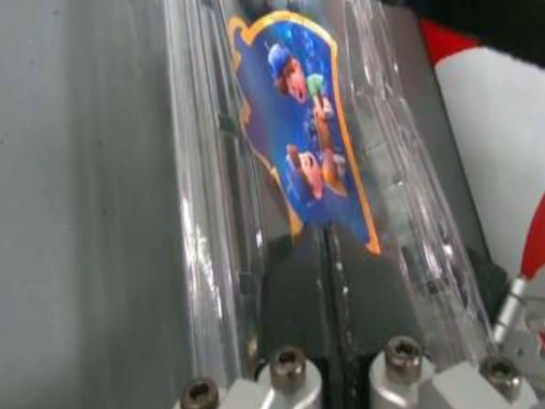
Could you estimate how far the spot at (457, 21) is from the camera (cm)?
roughly 8.3 centimeters

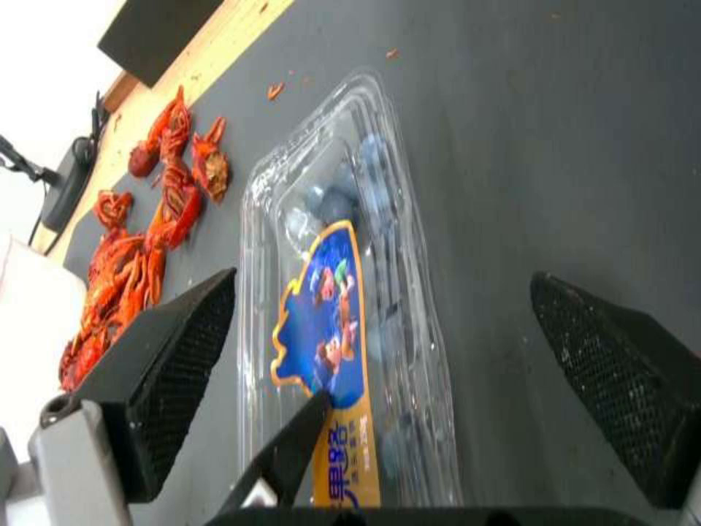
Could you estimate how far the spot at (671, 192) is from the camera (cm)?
roughly 12.3 centimeters

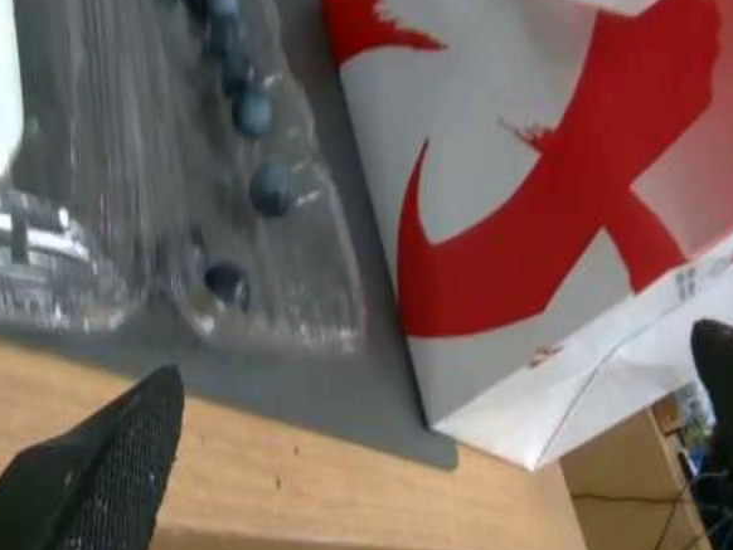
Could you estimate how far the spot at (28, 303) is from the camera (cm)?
roughly 16.0 centimeters

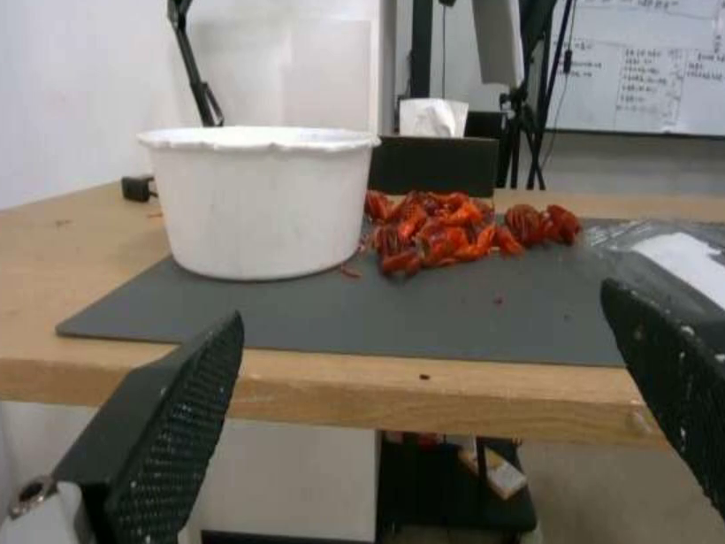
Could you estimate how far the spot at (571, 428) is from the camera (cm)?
roughly 23.5 centimeters

